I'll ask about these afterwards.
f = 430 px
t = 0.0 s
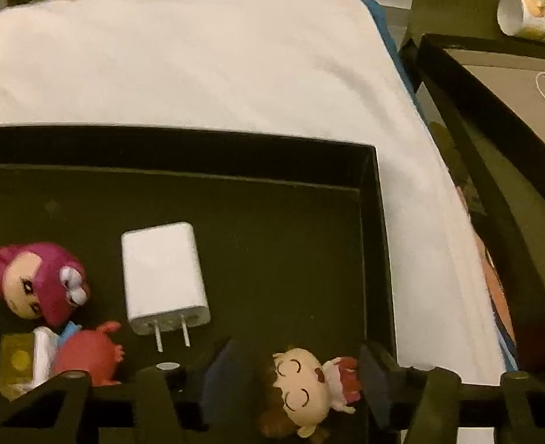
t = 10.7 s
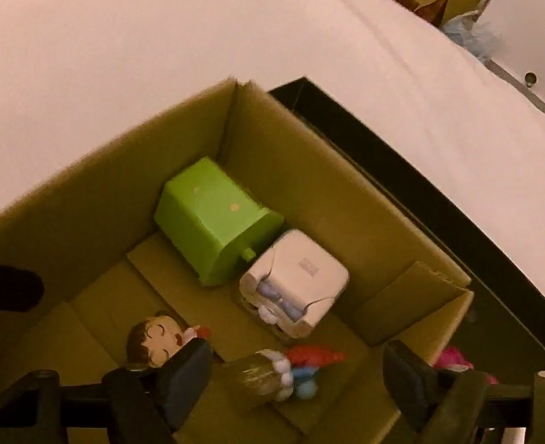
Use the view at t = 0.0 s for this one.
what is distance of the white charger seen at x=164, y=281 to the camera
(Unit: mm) 192 mm
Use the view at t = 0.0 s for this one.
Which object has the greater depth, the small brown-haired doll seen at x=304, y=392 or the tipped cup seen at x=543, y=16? The tipped cup
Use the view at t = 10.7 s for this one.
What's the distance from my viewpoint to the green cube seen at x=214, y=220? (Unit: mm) 210 mm
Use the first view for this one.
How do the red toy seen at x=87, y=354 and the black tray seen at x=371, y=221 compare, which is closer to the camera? The red toy
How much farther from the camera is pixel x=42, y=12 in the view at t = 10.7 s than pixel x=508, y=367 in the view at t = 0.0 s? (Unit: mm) 178 mm
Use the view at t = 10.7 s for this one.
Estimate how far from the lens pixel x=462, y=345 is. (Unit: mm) 284 mm
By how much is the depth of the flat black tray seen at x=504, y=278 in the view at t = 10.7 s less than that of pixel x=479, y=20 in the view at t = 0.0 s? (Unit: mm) 192 mm
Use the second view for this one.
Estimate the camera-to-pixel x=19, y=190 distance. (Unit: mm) 263 mm
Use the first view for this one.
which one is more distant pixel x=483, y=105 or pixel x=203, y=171 Pixel x=483, y=105
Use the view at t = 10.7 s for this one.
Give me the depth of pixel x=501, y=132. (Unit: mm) 422 mm
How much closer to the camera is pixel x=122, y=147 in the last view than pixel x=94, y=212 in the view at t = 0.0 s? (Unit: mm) 67 mm
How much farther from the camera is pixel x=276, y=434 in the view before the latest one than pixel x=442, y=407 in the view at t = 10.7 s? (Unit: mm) 81 mm
